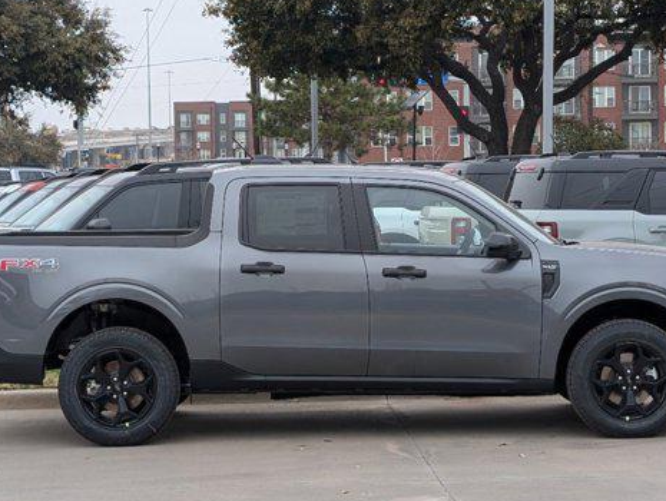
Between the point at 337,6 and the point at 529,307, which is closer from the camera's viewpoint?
the point at 529,307

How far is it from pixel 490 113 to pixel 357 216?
28289mm

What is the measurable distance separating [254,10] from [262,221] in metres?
25.0

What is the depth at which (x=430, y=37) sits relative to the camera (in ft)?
104

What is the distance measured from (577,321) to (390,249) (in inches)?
54.9

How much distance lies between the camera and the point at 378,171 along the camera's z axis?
8.80 m

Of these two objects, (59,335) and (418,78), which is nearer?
(59,335)

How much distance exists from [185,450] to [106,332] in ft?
3.16

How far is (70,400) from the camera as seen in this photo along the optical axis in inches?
335

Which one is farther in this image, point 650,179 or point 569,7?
point 569,7

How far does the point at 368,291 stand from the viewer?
8448 mm

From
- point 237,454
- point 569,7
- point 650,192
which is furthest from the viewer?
point 569,7

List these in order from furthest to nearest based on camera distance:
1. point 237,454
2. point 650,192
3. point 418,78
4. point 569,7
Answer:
1. point 418,78
2. point 569,7
3. point 650,192
4. point 237,454

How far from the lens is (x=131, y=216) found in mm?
10801

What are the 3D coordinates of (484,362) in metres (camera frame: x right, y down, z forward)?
(1.03, 0.76, 8.46)

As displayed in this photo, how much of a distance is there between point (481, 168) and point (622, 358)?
10.3 m

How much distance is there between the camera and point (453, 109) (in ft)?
117

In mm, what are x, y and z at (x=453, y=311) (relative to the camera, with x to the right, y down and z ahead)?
(811, 410, 8437)

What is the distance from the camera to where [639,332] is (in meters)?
8.49

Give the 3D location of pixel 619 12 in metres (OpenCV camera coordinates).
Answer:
(7.36, -6.13, 32.13)

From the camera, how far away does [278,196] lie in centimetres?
874

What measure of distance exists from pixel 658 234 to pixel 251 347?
23.8 ft

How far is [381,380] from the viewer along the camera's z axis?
8497 millimetres
